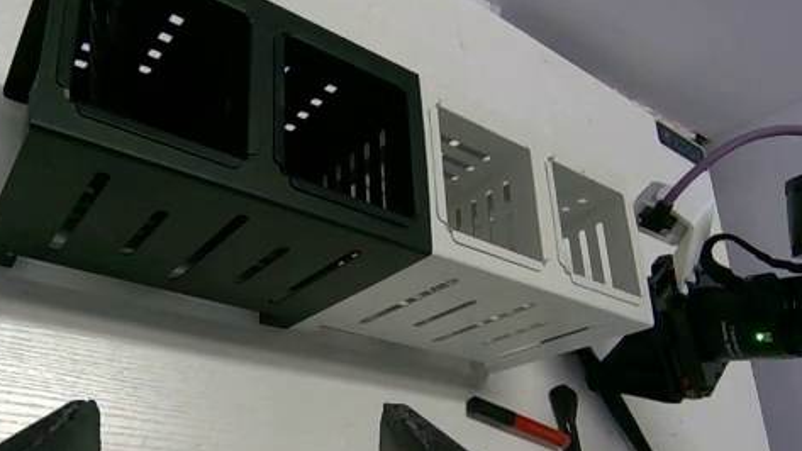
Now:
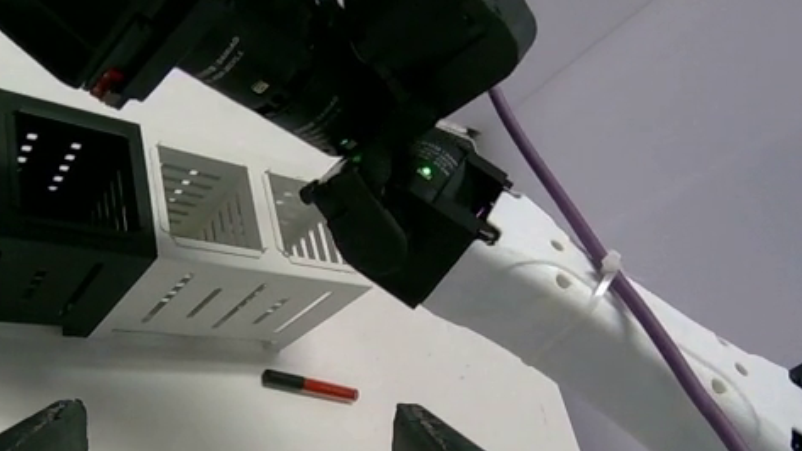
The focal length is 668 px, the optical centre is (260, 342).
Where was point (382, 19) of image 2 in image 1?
moved
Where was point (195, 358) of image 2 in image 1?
[399, 371]
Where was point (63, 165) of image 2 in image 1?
[304, 111]
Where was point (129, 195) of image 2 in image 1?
[399, 166]
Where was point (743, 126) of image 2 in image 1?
out of view
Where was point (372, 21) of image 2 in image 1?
moved
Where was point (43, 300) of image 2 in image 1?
[260, 282]
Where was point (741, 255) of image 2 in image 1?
out of view
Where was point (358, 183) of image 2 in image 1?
out of view
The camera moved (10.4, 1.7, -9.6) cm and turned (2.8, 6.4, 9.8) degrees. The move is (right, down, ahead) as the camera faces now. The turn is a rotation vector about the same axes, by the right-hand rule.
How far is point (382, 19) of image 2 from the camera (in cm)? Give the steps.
Same point in image 1: it moved, so can't triangulate
Estimated depth ≈ 27.2 cm
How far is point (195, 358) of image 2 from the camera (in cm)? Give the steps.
Same point in image 1: (399, 371)
Lens distortion: small
Corrected for the turn = (399, 371) rotated by (-2.8, -6.4, -9.8) degrees = (329, 385)
Shift in x = 329 - 195 = 134 px
Pixels from centre = 329 - 260 = 69 px
Depth = (focal length · move right - pixels from centre · move ahead) / shift = (668 · 10.4 - 69 · (-9.6)) / 134 = (6947.2 - (-662.4)) / 134 = 7609.6 / 134 = 56.8 cm
